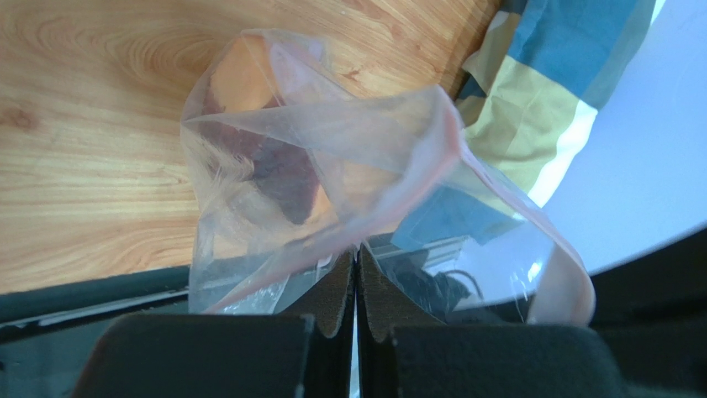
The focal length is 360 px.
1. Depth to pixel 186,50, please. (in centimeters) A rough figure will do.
24
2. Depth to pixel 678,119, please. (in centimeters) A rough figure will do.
62
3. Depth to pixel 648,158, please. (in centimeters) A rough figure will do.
64
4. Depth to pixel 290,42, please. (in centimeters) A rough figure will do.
29
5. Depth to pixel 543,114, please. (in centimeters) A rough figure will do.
48
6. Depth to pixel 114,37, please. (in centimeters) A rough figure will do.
21
